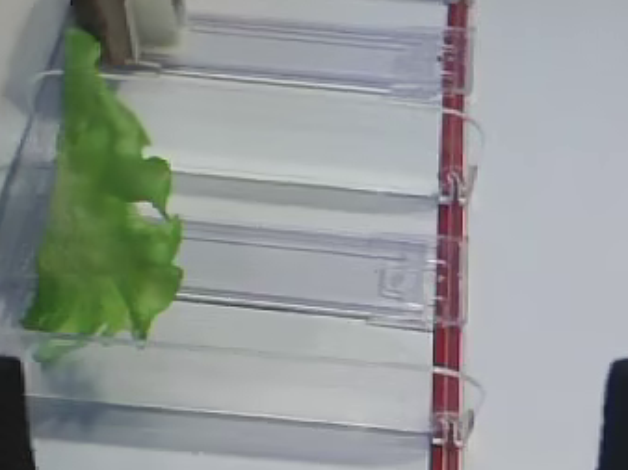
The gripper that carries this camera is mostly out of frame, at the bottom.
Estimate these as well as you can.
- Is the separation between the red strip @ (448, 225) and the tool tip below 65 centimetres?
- yes
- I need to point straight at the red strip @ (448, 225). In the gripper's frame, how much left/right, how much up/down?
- 5.4 centimetres right, then 6.7 centimetres down
